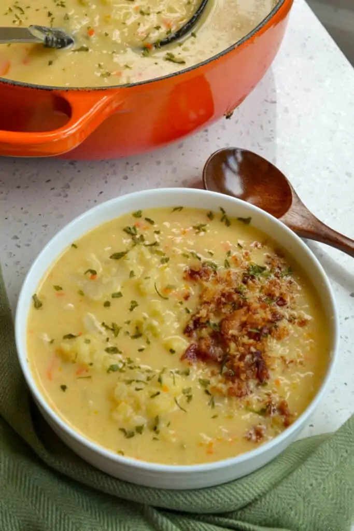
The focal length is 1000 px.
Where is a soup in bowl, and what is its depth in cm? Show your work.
Position in the image: (178, 337)
Edges: (16, 327), (334, 346)
Span in pixels = √((334 - 16)² + (346 - 327)²) = 319 px
Actual span ≈ 16.0 cm
Depth = focal length · actual span / span in pixels = 1000 · 16.0 / 319 = 50.2 cm
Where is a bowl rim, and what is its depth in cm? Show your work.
Position in the image: (145, 463)
Edges: (15, 325), (336, 347)
Span in pixels = √((336 - 15)² + (347 - 325)²) = 322 px
Actual span ≈ 15.6 cm
Depth = focal length · actual span / span in pixels = 1000 · 15.6 / 322 = 48.4 cm
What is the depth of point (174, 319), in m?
0.511
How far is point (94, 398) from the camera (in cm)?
48.4
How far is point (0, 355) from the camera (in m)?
0.525
